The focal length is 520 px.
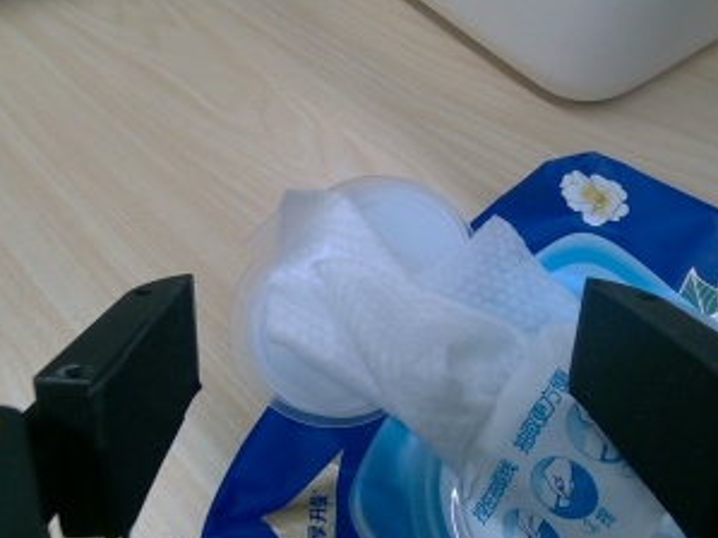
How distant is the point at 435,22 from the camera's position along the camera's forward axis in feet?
1.002

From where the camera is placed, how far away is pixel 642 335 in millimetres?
81

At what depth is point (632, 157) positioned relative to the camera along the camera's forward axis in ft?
0.818

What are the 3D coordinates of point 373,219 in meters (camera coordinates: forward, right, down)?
(0.173, 0.005, -0.016)

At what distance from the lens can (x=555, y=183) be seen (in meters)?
0.177

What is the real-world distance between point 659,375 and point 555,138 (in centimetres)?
20.1

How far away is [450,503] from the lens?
141 millimetres

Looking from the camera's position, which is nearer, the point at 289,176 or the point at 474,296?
the point at 474,296

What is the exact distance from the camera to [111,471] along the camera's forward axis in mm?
66

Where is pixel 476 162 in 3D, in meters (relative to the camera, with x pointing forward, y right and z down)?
(0.249, 0.055, -0.050)

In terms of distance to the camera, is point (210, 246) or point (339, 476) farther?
point (210, 246)

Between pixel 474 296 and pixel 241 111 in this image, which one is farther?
pixel 241 111

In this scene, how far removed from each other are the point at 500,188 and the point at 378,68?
101 millimetres

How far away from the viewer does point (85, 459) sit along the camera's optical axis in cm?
6.4

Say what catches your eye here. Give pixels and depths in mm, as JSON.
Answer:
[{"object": "crumpled white wipe", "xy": [402, 327], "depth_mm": 142}]

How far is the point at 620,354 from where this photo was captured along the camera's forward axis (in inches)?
3.39

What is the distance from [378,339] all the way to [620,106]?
8.10 inches

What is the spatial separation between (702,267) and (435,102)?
15.6 cm
